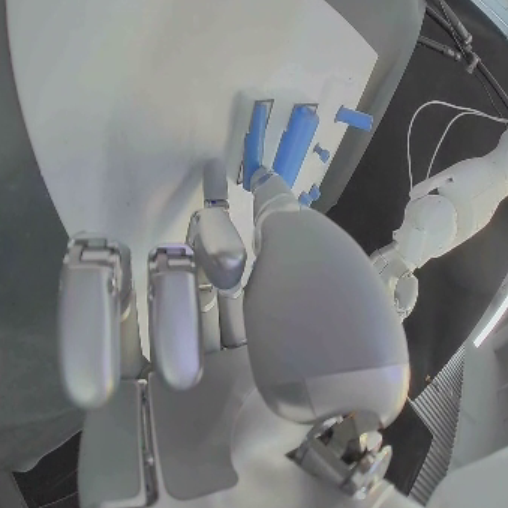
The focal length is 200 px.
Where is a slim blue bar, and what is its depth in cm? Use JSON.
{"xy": [303, 123], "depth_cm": 13.8}
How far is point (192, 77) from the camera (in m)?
0.09
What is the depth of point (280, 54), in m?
0.12
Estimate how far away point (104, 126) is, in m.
0.07
